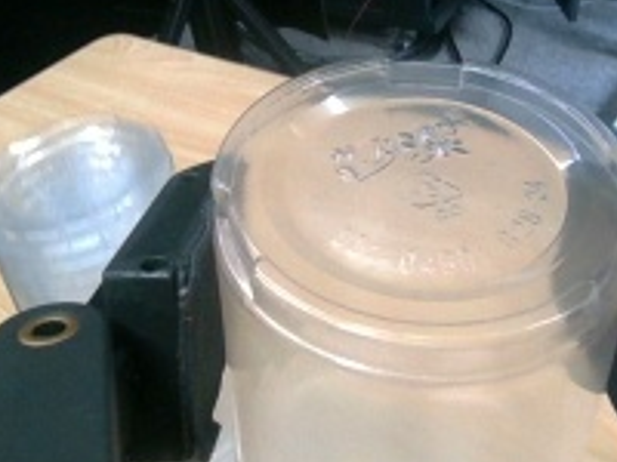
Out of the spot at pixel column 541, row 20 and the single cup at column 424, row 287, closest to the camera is the single cup at column 424, row 287.
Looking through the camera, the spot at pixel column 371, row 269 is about 0.076 m away.
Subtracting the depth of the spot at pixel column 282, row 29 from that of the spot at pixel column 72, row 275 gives -1.557 m.
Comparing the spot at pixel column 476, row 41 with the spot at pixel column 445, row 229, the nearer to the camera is the spot at pixel column 445, row 229.
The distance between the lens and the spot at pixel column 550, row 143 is 0.087 m.
